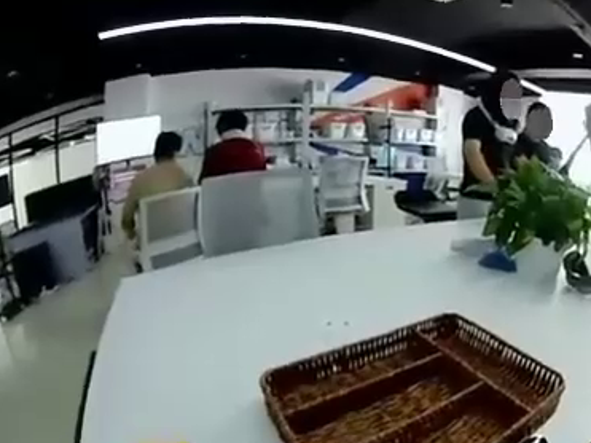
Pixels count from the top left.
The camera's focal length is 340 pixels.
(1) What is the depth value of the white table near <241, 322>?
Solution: Maybe 2.1 feet.
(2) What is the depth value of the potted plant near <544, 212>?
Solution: Maybe 2.1 feet.
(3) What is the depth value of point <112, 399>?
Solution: Maybe 1.4 feet.
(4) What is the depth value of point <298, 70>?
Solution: Maybe 18.4 feet.
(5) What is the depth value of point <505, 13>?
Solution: Maybe 10.0 feet.
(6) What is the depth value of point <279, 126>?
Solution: Maybe 18.4 feet.
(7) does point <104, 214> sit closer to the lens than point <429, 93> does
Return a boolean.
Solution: True
